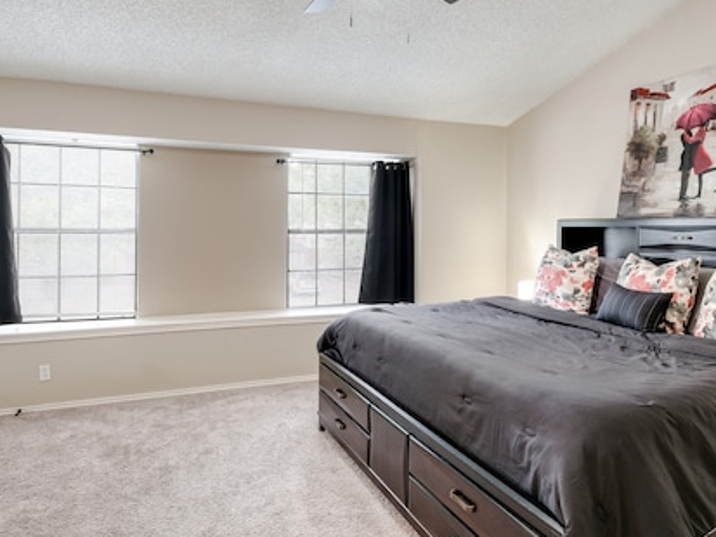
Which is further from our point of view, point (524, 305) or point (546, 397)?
point (524, 305)

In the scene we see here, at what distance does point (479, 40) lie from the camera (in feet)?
11.5

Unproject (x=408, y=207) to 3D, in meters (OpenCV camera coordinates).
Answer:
(0.48, -0.61, 4.85)

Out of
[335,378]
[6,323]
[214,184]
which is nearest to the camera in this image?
[335,378]

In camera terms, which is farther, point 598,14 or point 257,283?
point 257,283

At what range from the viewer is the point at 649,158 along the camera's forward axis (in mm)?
3623

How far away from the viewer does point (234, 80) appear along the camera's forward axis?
3.72 metres

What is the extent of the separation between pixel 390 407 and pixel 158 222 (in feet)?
8.95

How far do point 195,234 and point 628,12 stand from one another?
12.2 feet

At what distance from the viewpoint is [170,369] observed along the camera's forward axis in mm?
4002

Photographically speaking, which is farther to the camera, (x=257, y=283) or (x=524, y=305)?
(x=257, y=283)

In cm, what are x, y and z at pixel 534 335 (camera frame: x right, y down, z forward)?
(90, 34, 262)

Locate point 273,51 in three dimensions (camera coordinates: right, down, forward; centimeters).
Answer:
(-61, -155, 340)

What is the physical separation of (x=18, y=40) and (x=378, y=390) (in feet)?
10.2

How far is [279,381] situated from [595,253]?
8.89ft

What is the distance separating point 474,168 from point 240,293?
8.61 feet

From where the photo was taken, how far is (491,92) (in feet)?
14.2

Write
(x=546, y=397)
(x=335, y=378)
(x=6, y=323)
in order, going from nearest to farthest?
(x=546, y=397), (x=335, y=378), (x=6, y=323)

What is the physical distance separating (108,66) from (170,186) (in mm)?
1075

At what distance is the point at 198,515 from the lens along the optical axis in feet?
7.83

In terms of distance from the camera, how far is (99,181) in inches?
158

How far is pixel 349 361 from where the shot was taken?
2.93 meters

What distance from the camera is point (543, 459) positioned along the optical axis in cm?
156
